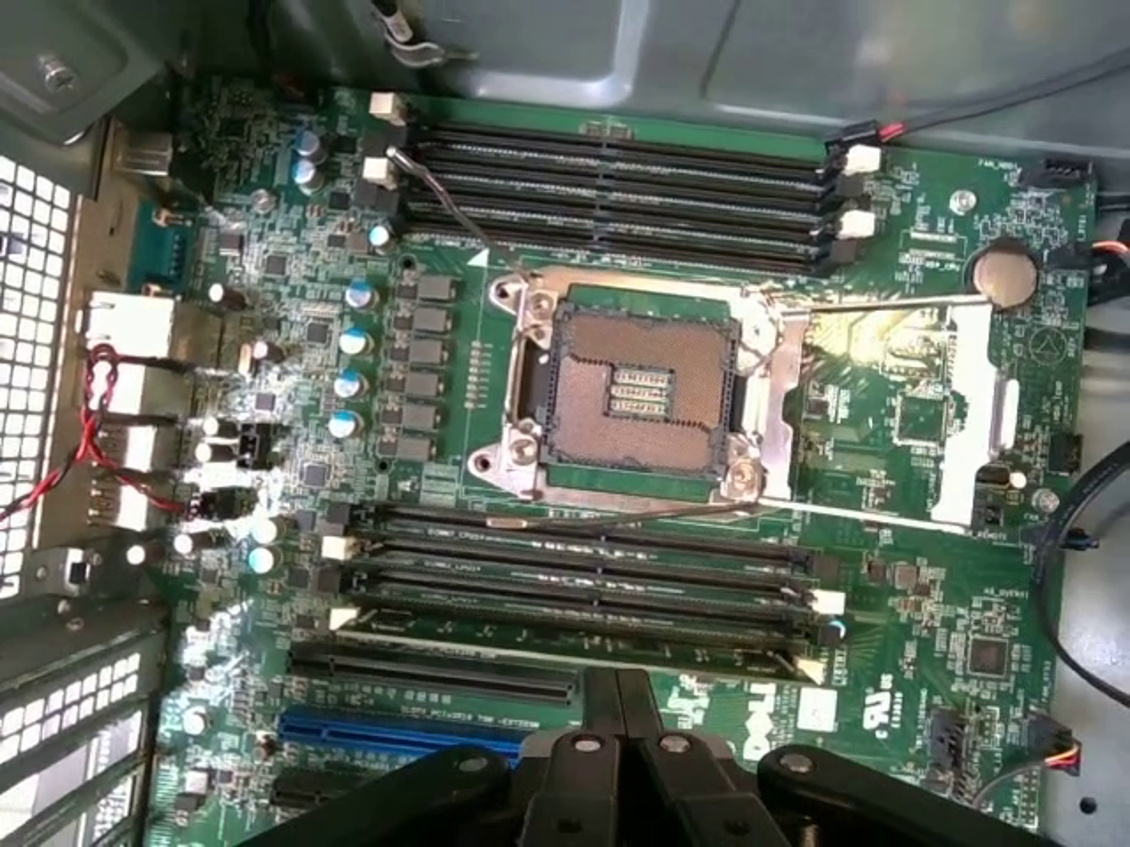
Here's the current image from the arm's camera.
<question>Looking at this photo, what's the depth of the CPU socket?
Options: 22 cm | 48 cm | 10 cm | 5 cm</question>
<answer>22 cm</answer>
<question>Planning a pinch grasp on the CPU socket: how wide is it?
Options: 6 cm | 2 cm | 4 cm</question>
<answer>6 cm</answer>
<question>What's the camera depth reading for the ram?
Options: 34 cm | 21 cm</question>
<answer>21 cm</answer>
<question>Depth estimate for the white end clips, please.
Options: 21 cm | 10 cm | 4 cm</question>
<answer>21 cm</answer>
